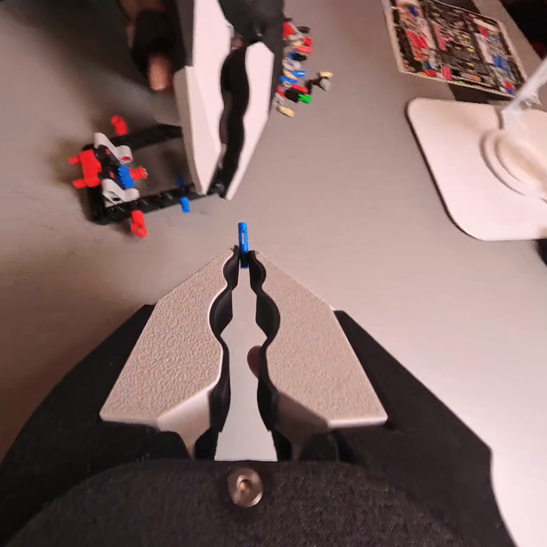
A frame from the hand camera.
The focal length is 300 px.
What is the Euclidean distance between the blue pin at pixel (242, 237) and the table at pixel (333, 231), in m? A rough figure will do. Answer in JSON.
Answer:
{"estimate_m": 0.11}
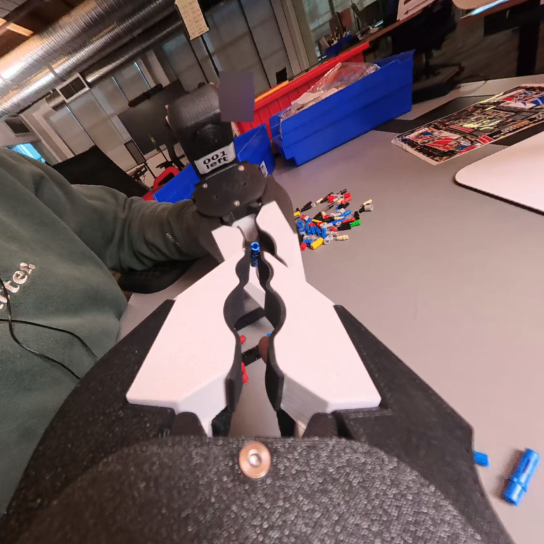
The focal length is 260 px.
What is the Euclidean distance between the printed instruction sheet at pixel (485, 122) and the surface at (332, 335), in m? A rough figure will do. Answer in JSON.
Answer:
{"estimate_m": 0.48}
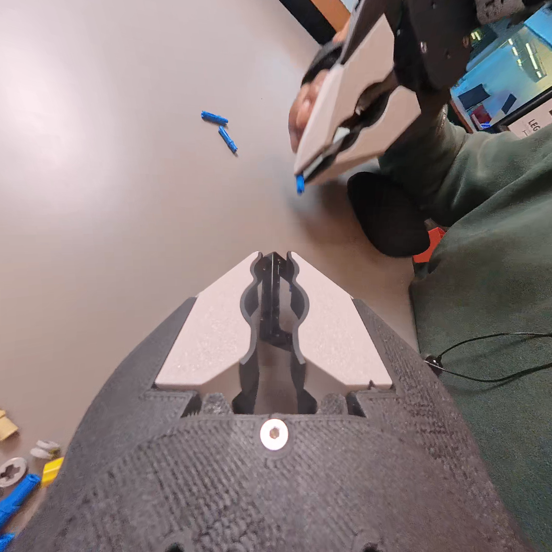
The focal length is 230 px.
What is the Euclidean distance between the surface at (472, 265) and the worktop at pixel (119, 209), in m? A rough figure will do. Answer in JSON.
Answer:
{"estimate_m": 0.34}
